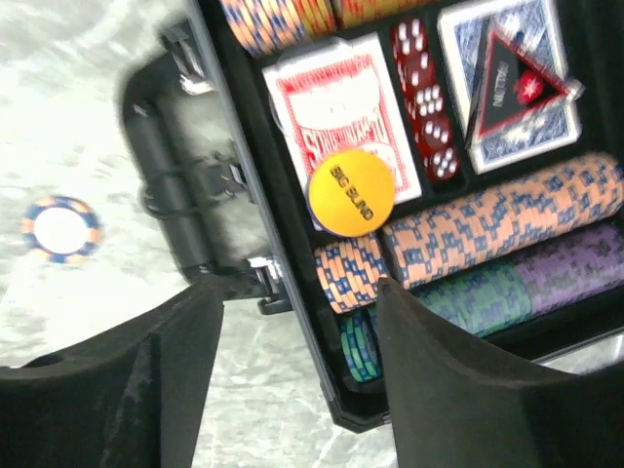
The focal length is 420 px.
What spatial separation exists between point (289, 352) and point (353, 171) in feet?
0.428

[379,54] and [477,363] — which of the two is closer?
[477,363]

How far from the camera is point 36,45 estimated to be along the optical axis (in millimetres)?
235

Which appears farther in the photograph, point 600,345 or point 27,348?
point 600,345

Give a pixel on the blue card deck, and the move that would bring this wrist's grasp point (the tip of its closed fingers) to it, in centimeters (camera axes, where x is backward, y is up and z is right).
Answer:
[540, 130], offset (-9.6, 7.9, 13.9)

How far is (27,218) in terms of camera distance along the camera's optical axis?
9.85 inches

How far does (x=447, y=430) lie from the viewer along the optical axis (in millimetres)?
68

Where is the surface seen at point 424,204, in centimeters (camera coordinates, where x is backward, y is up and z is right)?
(-25.0, 1.8, 6.6)

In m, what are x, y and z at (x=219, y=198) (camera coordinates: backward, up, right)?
(-0.237, 0.020, -0.052)

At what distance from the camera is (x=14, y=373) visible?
0.199ft

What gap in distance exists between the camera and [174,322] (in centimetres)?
9.8

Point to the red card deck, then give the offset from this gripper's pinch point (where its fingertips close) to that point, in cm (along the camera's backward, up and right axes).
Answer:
[335,108], offset (-7.8, 8.5, 1.8)

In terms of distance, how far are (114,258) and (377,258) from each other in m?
0.160

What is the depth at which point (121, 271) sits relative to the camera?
0.859 feet

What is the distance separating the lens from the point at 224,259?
0.874 feet

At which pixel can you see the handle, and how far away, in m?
[176, 186], 0.235 m

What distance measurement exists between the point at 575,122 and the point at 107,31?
276mm

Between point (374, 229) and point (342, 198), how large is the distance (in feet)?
0.103

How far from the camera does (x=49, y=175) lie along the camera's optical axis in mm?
248

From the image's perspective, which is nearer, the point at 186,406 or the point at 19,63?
the point at 186,406
